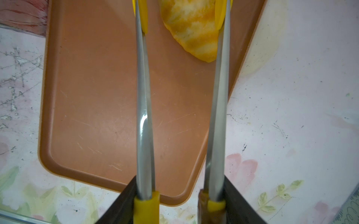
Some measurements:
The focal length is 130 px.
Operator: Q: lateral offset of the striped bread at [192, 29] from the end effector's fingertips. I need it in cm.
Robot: Probably 1.6 cm to the right.
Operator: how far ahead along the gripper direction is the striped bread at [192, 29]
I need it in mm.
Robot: 113 mm or so.
